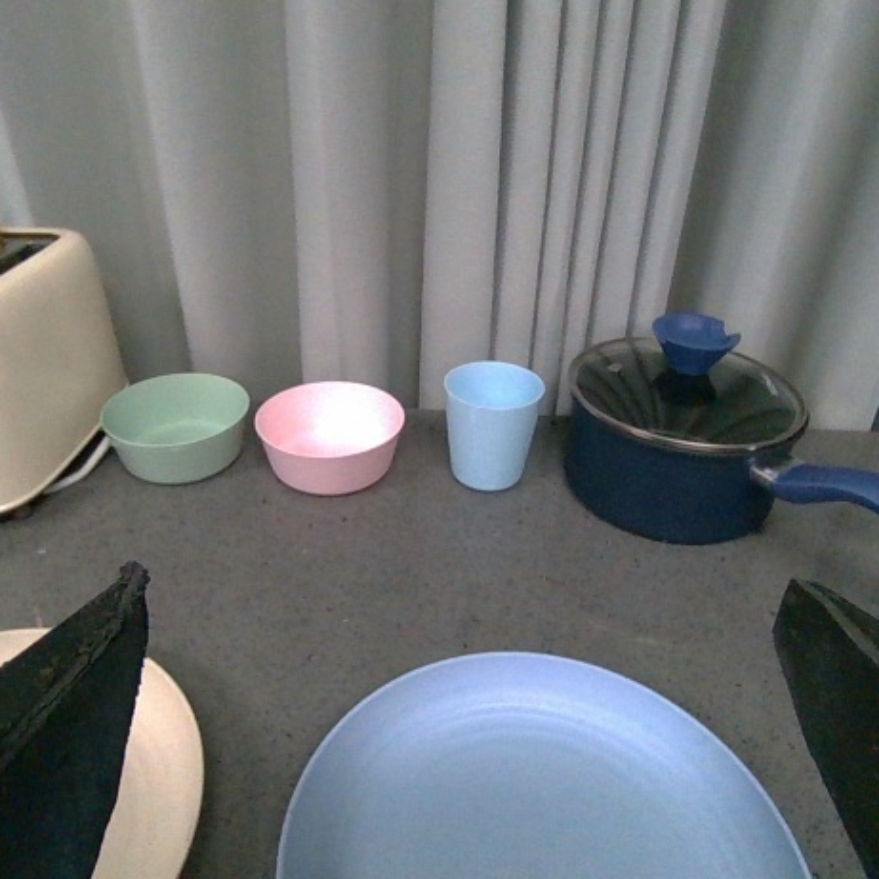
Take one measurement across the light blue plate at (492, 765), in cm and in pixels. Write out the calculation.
True span ≈ 20.6 cm
Edges: (307, 765), (742, 765)
Apparent span = 742 − 307 = 435 px
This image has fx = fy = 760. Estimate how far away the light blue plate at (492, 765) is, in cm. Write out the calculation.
Depth = focal length × true span ÷ apparent span = 760 × 20.6 ÷ 435 = 36.0 cm
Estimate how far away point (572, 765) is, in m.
0.379
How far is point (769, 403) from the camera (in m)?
0.539
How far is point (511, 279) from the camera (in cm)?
63.4
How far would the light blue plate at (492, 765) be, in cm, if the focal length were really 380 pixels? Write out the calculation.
Depth = focal length × true span ÷ apparent span = 380 × 20.6 ÷ 435 = 18.0 cm
